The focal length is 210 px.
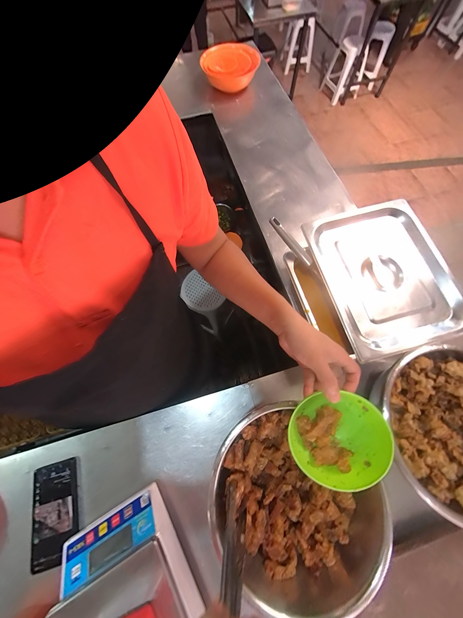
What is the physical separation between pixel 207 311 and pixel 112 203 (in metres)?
0.948

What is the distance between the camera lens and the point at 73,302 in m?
0.185

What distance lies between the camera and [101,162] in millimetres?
170

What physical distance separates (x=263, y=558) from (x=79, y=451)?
40.5 cm

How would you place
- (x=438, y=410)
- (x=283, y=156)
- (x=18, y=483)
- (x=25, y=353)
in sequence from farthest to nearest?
1. (x=283, y=156)
2. (x=18, y=483)
3. (x=438, y=410)
4. (x=25, y=353)

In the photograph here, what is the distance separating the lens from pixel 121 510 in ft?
1.240

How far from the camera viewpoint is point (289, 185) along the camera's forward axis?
2.100 feet

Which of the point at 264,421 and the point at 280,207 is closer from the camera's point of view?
the point at 264,421

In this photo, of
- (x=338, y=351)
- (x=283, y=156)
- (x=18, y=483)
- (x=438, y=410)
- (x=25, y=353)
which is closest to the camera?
(x=25, y=353)

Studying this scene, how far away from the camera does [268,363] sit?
96.1 centimetres

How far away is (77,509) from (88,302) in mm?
474

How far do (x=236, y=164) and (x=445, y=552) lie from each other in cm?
101.8

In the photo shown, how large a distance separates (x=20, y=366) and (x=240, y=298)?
293 mm

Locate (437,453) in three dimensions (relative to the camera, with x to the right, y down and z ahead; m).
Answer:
(0.343, 0.241, 0.343)

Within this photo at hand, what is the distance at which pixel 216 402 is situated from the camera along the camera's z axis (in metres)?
0.469

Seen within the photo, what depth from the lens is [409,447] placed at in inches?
13.37

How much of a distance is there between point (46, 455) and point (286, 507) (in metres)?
0.490

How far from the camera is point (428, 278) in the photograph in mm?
436

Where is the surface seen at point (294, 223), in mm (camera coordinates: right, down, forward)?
(189, -255, 617)

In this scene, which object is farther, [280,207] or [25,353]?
[280,207]

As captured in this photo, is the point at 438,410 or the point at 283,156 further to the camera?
the point at 283,156

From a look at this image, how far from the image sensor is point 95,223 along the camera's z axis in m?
0.179

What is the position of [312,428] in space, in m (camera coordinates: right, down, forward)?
(0.120, 0.176, 0.304)
